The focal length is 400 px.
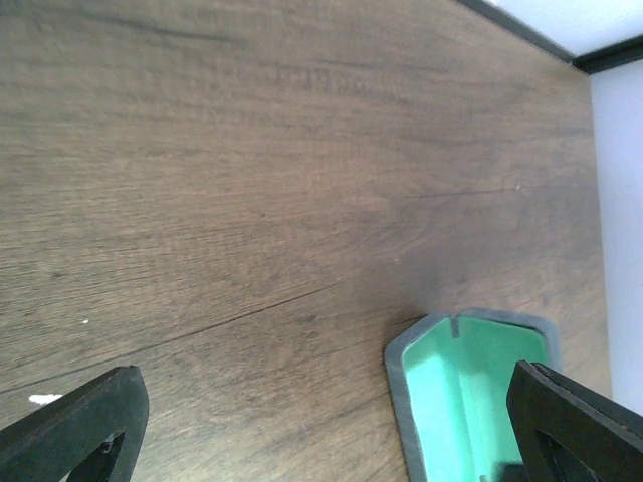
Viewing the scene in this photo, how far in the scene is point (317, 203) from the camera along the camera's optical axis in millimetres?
231

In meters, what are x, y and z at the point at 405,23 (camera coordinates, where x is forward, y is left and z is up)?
(0.294, -0.060, 0.167)

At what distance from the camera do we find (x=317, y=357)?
0.227 metres

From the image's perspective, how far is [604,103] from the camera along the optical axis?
64.4 centimetres

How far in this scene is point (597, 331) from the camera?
0.591 metres

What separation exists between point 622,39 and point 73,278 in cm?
77.4

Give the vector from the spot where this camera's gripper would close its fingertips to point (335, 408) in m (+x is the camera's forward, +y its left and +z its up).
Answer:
(0.139, -0.005, -0.063)

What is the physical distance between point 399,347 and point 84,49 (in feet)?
0.752

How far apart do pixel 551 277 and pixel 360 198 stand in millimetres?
340

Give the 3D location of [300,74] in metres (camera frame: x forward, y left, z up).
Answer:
(0.225, 0.014, 0.097)

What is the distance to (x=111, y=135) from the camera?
15.8 cm

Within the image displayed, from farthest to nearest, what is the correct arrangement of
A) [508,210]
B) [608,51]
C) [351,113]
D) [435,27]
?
[608,51]
[508,210]
[435,27]
[351,113]

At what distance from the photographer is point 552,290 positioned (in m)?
0.475

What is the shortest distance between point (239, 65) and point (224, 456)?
19.2cm

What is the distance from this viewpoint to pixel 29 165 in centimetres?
14.0

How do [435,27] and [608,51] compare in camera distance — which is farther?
[608,51]

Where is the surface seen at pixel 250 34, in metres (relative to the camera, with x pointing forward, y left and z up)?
(0.204, 0.039, 0.109)

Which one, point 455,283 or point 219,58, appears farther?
point 455,283

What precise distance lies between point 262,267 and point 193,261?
0.037 m

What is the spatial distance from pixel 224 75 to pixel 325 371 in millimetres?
169

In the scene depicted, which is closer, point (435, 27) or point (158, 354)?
point (158, 354)

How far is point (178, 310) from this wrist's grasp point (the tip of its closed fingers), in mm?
103

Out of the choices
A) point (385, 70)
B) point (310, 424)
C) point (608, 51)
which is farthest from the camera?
point (608, 51)

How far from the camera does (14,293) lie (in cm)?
13.6

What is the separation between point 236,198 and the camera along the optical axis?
195 millimetres

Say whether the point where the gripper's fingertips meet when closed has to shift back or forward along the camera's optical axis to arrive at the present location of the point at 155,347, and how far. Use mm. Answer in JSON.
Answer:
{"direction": "forward", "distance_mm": 72}

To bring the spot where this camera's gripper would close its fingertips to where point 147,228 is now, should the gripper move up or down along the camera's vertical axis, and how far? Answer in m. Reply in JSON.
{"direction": "up", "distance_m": 0.041}
